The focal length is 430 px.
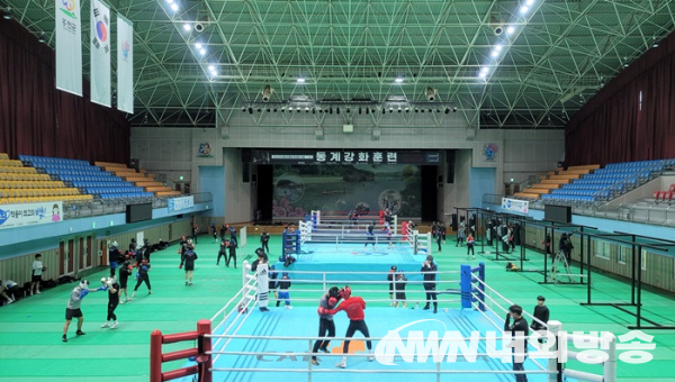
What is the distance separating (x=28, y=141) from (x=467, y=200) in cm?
3172

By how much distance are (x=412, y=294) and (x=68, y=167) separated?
69.7 ft

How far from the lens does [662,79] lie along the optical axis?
24578 millimetres

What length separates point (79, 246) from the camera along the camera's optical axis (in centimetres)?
2158

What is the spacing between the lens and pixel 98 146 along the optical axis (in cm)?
3138

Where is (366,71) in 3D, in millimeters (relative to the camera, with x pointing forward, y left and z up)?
(32469, -2143, 8951)

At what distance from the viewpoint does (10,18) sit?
70.7 ft

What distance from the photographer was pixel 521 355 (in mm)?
6949

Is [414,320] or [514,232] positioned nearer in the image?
[414,320]

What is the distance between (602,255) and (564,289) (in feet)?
25.1

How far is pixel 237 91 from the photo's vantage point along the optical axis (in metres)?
35.9

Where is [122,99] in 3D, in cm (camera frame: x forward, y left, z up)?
(1728, 857, 365)

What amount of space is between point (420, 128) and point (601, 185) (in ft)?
48.0

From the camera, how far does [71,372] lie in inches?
373

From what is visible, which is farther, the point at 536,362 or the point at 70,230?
the point at 70,230

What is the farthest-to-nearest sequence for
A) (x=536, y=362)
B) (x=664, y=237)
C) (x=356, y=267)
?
1. (x=356, y=267)
2. (x=664, y=237)
3. (x=536, y=362)

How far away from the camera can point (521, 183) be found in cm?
3741

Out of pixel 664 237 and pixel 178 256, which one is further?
pixel 178 256

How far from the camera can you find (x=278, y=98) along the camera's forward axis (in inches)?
1430

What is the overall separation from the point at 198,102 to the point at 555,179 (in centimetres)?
3015

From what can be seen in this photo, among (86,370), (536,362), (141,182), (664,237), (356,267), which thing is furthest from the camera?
(141,182)

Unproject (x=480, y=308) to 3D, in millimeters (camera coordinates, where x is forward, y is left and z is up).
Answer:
(12125, -4002, -3280)

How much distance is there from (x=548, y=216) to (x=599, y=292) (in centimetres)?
654
